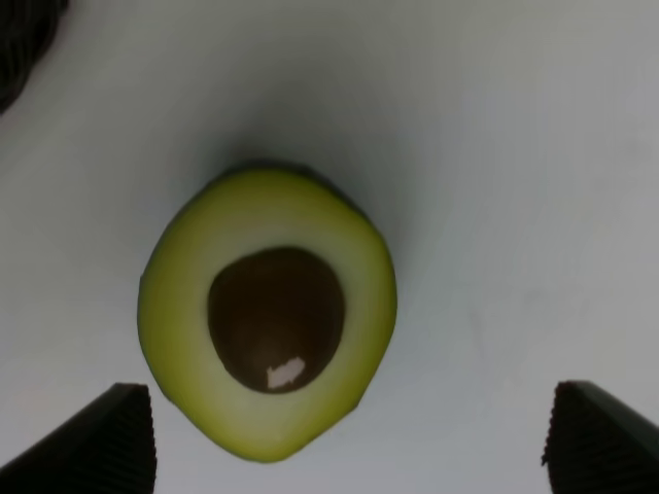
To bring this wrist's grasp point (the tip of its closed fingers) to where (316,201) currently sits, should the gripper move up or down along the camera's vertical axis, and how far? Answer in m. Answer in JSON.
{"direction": "up", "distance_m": 0.042}

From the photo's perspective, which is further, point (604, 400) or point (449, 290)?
point (449, 290)

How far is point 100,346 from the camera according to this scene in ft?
0.691

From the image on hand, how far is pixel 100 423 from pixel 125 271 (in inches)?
4.11

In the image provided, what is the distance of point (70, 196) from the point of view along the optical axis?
0.628 ft

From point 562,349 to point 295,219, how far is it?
0.103m

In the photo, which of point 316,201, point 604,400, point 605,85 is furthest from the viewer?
point 605,85

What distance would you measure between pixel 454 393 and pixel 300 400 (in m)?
0.073

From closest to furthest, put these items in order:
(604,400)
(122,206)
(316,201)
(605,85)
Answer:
1. (604,400)
2. (316,201)
3. (605,85)
4. (122,206)

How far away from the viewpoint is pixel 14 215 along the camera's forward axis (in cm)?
19.5

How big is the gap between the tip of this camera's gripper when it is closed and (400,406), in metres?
0.089

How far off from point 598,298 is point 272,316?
105 millimetres

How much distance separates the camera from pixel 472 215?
18.2cm

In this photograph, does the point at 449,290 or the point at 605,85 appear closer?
the point at 605,85

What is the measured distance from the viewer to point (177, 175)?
186 millimetres

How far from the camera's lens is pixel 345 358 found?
0.150 metres

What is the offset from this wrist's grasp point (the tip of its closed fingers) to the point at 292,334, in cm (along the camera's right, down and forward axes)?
(-1.3, -1.1, 1.5)

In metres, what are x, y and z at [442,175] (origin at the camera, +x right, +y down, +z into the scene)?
(0.030, -0.022, 0.179)

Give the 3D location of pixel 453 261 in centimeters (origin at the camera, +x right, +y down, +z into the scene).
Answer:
(3.5, 0.3, 18.8)

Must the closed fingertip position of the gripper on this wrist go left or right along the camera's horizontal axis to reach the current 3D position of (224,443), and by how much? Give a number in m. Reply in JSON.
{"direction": "left", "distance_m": 0.031}

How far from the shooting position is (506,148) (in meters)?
0.174

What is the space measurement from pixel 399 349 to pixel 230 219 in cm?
8.3

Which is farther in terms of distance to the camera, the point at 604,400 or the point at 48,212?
the point at 48,212

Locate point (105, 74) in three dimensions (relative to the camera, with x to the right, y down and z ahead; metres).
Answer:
(-0.065, -0.049, 0.176)

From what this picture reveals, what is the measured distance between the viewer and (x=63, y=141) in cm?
18.5

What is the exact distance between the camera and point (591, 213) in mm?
179

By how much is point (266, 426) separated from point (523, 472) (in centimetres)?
10.6
